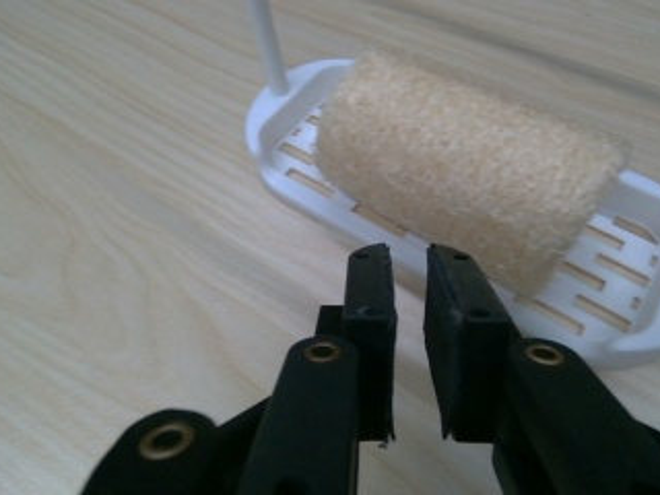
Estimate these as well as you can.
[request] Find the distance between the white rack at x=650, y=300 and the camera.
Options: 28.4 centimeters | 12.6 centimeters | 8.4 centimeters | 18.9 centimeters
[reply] 12.6 centimeters
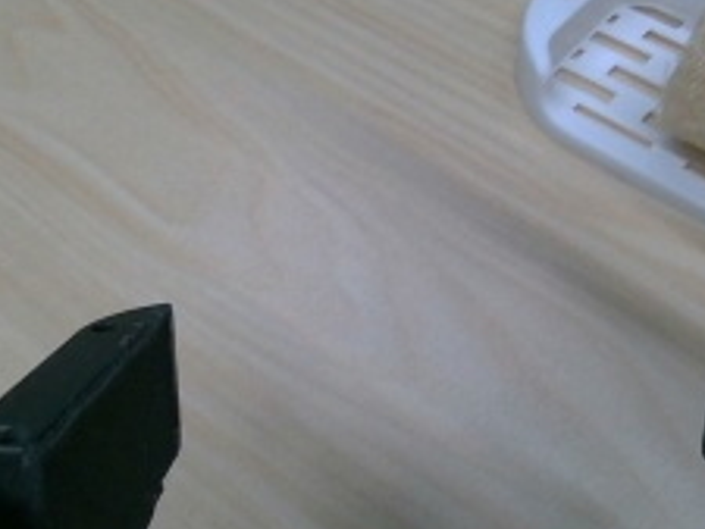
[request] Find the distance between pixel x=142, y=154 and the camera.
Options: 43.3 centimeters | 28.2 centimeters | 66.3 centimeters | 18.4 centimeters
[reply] 18.4 centimeters
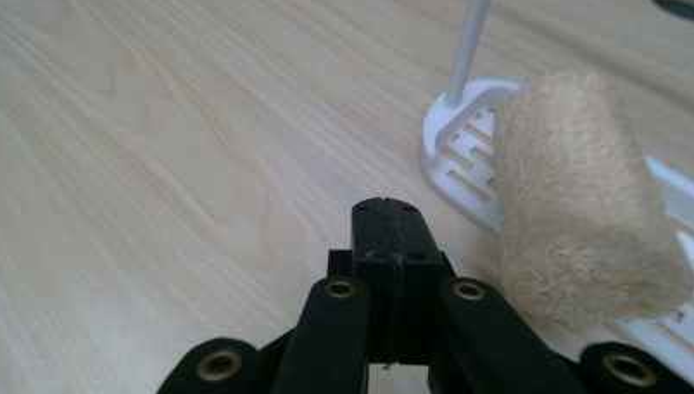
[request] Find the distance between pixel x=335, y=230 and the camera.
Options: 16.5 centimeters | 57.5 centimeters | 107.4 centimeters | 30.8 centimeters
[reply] 16.5 centimeters
